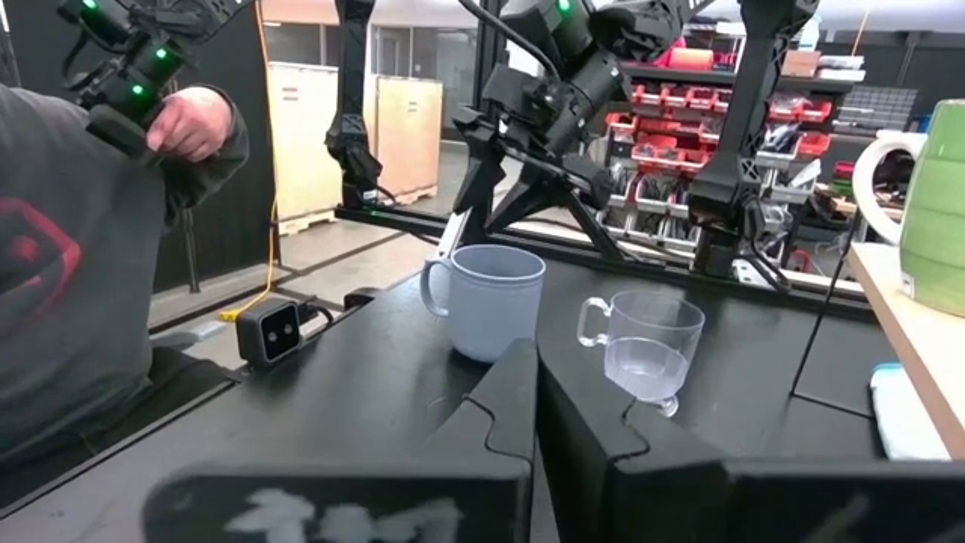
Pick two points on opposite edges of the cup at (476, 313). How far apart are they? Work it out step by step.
Real size ≈ 10.8 cm
Endpoints: (470, 356), (487, 245)
Size in the image = √((487 − 470)² + (356 − 245)²) = 112 px
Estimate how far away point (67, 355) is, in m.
0.591
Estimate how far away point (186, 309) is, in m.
2.282
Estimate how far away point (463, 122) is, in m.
0.492
